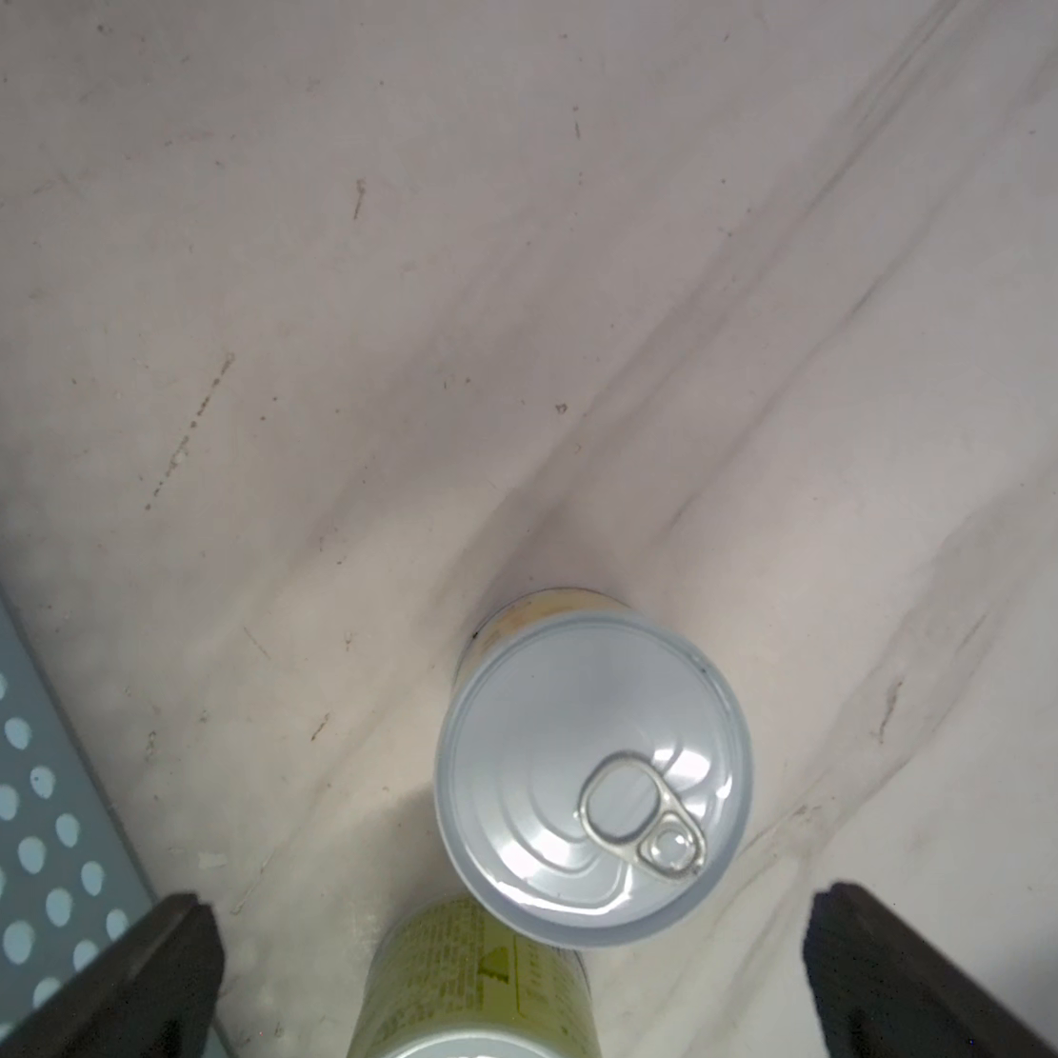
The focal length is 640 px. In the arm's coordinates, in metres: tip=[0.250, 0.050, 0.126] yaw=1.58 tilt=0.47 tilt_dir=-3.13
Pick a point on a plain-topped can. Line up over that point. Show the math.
Plain-topped can: at (597, 751)
Where the gripper would land: (511, 789)
Error right in the image: about 0.020 m
Error up in the image: about 0.009 m
Image right, in the arm's axes = (cos(yaw), sin(yaw)) = (cos(1.58), sin(1.58)) = (-0.009, 1.000)
Image up, in the arm's axes = (-sin(yaw), cos(yaw)) = (-1.000, -0.009)
Move = error right * image right + error up * image up = 0.020 * (-0.009, 1.000) + 0.009 * (-1.000, -0.009) = (-0.009, 0.020) m
Target = tip + move = (0.250, 0.050) + (-0.009, 0.020) = (0.241, 0.070) m
Length of the move = sqrt((-0.009)^2 + 0.020^2) = 0.022 m
Lined up before moving (within 0.02 m)? 0.022 >= 0.02, so no
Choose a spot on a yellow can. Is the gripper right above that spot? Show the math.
Yellow can: at (476, 1049)
Where the gripper would land: (511, 789)
Error right in the image: about -0.009 m
Error up in the image: about -0.057 m
Image right, in the arm's axes = (cos(yaw), sin(yaw)) = (cos(1.58), sin(1.58)) = (-0.009, 1.000)
Image up, in the arm's axes = (-sin(yaw), cos(yaw)) = (-1.000, -0.009)
Move = error right * image right + error up * image up = -0.009 * (-0.009, 1.000) + (-0.057) * (-1.000, -0.009) = (0.057, -0.008) m
Target = tip + move = (0.250, 0.050) + (0.057, -0.008) = (0.307, 0.042) m
Length of the move = sqrt(0.057^2 + (-0.008)^2) = 0.058 m
Lined up (within 0.02 m)? 0.058 >= 0.02, so no
